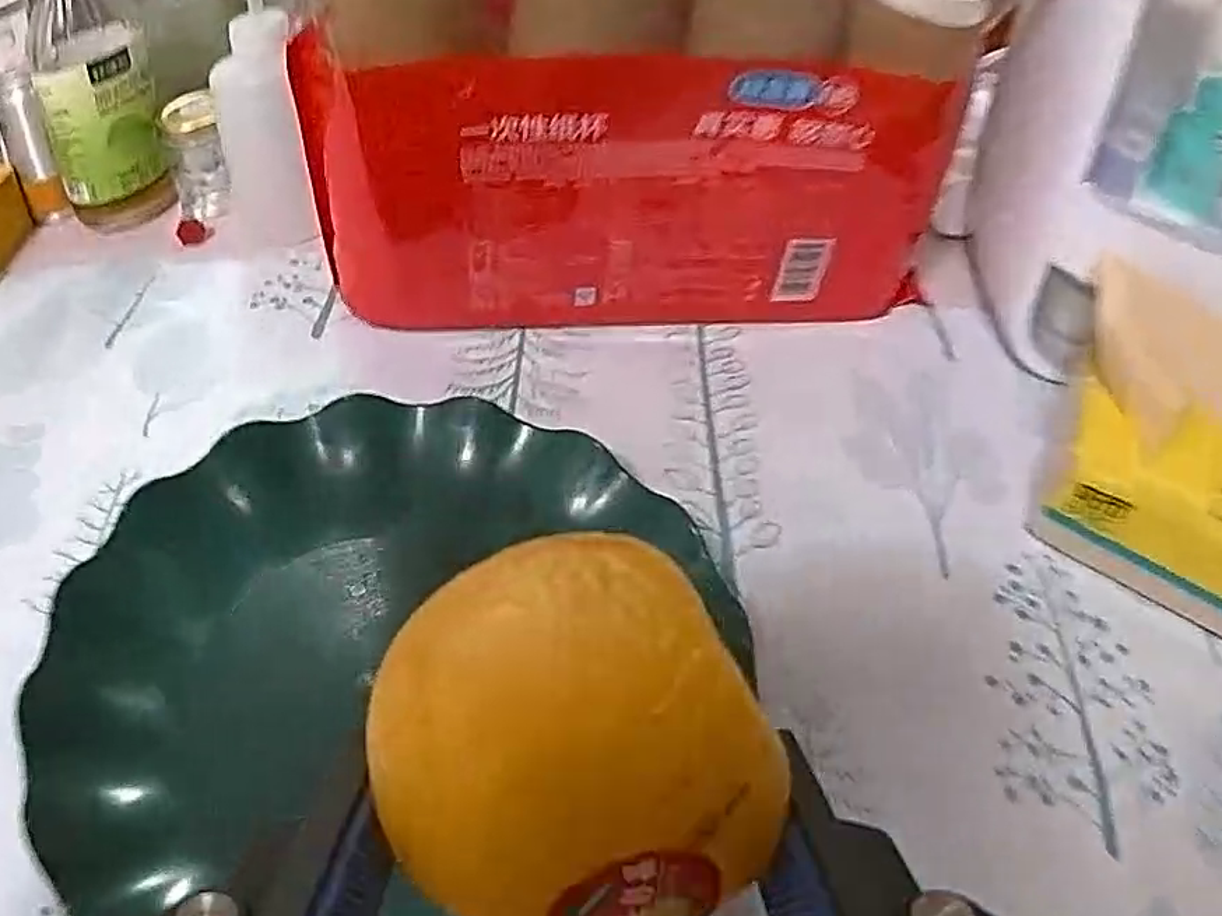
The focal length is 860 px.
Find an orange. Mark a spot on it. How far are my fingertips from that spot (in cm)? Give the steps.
Where the fingertips would meet: pixel (578, 761), depth ≈ 12.9 cm
Orange: pixel (569, 726), depth ≈ 8.5 cm
Forward = object depth - fingertip depth = 8.5 - 12.9 = -4.4 cm
Right of the fingertips ≈ -0.1 cm
Down from the fingertips ≈ -1.6 cm
Straight-line distance = √(forward² + right² + down²) = √((-4.4)² + (-0.1)² + (-1.6)²) = 4.7 cm
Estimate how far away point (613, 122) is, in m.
0.296
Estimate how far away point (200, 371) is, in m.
0.376
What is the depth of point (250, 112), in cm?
37.8
